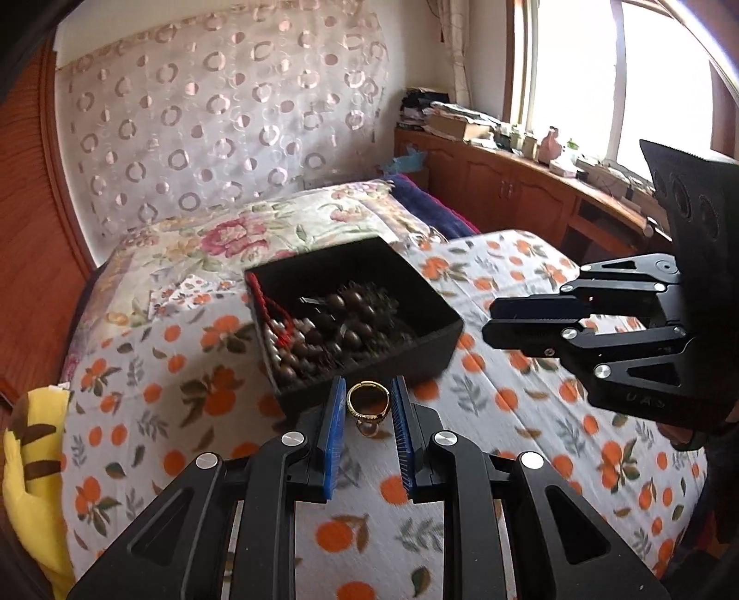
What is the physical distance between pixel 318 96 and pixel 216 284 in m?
1.58

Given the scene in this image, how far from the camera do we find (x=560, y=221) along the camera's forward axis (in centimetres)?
105.9

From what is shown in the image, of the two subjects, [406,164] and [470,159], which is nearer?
[470,159]

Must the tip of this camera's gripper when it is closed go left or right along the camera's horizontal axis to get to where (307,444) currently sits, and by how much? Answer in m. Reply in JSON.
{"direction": "left", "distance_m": 0.018}

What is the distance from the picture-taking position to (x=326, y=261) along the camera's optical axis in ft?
0.82

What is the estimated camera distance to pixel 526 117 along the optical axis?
53.91 inches

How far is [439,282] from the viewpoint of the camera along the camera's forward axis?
0.30 metres

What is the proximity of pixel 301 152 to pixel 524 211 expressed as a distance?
1.50 m

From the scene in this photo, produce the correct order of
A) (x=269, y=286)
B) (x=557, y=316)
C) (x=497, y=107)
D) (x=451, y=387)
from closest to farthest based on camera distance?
(x=557, y=316) → (x=451, y=387) → (x=269, y=286) → (x=497, y=107)

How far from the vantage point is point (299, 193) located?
1.20 meters

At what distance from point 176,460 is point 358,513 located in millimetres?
135

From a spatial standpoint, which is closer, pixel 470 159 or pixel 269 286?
pixel 269 286

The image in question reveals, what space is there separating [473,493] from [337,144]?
2150 millimetres

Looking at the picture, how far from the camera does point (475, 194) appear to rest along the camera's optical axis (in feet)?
4.88

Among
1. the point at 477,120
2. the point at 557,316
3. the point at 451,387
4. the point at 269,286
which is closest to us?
the point at 557,316

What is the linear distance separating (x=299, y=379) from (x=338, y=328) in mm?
45

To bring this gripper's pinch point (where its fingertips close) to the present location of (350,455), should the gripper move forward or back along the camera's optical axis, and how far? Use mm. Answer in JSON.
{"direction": "forward", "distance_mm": 38}

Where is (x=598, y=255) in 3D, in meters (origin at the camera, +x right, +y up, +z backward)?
(1.266, 0.327, -1.165)

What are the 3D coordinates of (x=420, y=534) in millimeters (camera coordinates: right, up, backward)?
(31, -131, -130)

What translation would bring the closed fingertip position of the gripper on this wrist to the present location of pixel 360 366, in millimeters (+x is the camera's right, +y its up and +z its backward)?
(-5, 6, -24)

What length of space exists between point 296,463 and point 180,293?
76.4 centimetres

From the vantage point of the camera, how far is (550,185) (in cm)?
103.0

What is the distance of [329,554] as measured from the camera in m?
0.12

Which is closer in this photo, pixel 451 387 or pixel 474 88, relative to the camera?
pixel 451 387

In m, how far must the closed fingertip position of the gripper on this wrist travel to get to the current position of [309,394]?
0.04

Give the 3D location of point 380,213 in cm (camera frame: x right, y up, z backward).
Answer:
(4.7, 39.6, -107.1)

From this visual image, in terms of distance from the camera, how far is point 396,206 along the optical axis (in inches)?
45.24
